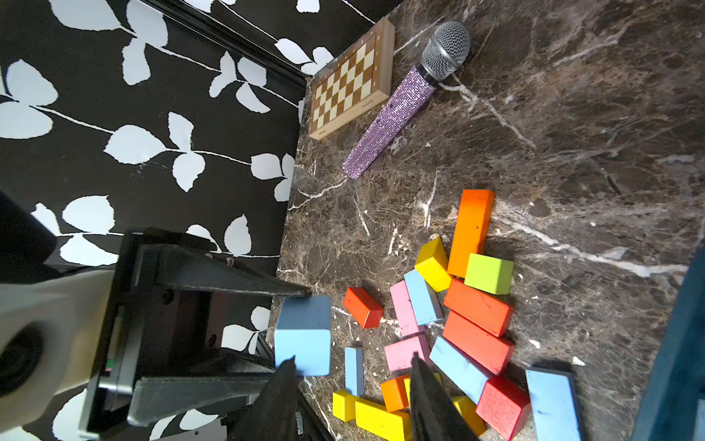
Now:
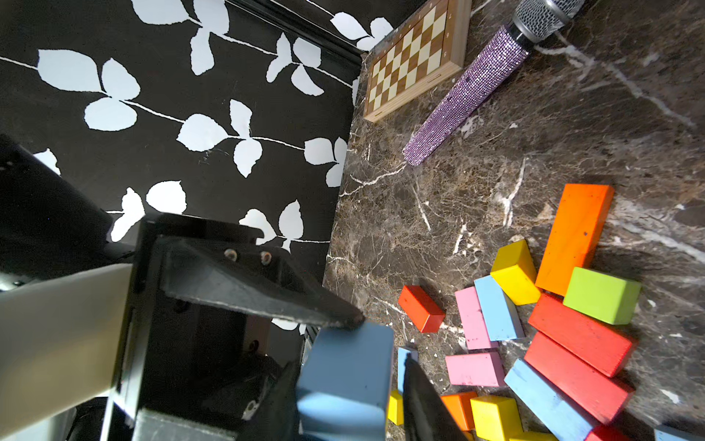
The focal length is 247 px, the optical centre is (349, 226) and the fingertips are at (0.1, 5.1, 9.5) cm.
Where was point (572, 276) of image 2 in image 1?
[468, 261]
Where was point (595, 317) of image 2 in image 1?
[485, 291]
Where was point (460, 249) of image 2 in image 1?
[393, 250]
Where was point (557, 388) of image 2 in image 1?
[466, 354]
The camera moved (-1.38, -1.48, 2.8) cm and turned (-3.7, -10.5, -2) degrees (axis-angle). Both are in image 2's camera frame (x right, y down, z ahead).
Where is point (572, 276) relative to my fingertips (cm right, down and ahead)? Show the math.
Match in image 1: (468, 261)
Lens distortion: small
Corrected for the turn = (468, 261) rotated by (3.7, 10.5, 2) degrees = (527, 253)
Shift in x = 527 − 572 = -45 px
Pixels from centre = 527 − 349 = 178 px
Depth = (focal length × move right − pixels from centre × move ahead) / shift = (247 × (-1.38) − 178 × 2.8) / (-45) = (-340.86 − 498.4) / (-45) = -839.26 / (-45) = 18.7 cm
Right of the camera ≈ 16.9 cm
Down from the camera ≈ 3.5 cm
Offset = (right, down, depth) − fingertips = (16.9, 3.5, 18.7) − (0.1, 5.1, 9.5) = (16.8, -1.6, 9.2) cm
Between the fingers? no
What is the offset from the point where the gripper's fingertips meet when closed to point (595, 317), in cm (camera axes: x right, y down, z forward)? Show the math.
Match in image 1: (485, 291)
Lens distortion: small
Corrected for the turn = (485, 291) rotated by (3.7, 10.5, 2) degrees = (546, 287)
Shift in x = 546 − 595 = -49 px
Pixels from centre = 546 − 349 = 197 px
Depth = (focal length × move right − pixels from centre × move ahead) / shift = (247 × (-1.38) − 197 × 2.8) / (-49) = (-340.86 − 551.6) / (-49) = -892.46 / (-49) = 18.2 cm
Right of the camera ≈ 18.2 cm
Down from the camera ≈ 6.2 cm
Offset = (right, down, depth) − fingertips = (18.2, 6.2, 18.2) − (0.1, 5.1, 9.5) = (18.1, 1.1, 8.7) cm
Between the fingers? no
